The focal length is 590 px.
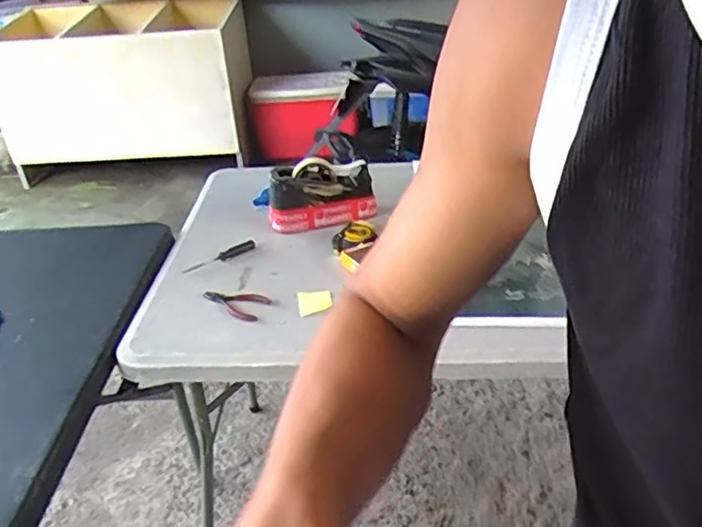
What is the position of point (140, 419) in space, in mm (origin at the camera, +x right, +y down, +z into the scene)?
(-617, 456, 1739)

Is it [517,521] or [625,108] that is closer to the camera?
[625,108]

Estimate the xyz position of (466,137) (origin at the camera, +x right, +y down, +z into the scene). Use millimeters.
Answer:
(51, -55, 260)

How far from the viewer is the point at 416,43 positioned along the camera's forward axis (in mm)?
2074

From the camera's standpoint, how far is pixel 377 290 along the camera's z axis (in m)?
0.339

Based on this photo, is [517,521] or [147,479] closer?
[517,521]

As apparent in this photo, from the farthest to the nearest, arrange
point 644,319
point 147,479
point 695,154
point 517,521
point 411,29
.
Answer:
point 411,29, point 147,479, point 517,521, point 644,319, point 695,154

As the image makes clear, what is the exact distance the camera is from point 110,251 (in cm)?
107.7

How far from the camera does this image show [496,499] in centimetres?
143.0

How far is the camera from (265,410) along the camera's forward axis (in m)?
1.797

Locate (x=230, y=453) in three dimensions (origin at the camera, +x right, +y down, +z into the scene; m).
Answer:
(-0.337, 0.531, 1.666)

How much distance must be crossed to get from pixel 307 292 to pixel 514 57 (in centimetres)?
75.8

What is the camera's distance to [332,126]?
7.258 ft

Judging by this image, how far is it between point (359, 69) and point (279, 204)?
1159mm

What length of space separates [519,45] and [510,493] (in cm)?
142.8

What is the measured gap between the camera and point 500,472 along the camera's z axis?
148.9cm

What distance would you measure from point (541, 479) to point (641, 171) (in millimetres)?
1482

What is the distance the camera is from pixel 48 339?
35.23 inches

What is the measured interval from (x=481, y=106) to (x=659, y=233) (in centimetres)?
8.9

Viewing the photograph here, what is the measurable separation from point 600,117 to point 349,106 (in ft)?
6.666

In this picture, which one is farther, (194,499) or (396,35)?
(396,35)

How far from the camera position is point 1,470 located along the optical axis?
66.1cm

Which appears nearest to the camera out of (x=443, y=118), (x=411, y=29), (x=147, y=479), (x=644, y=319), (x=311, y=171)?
(x=644, y=319)
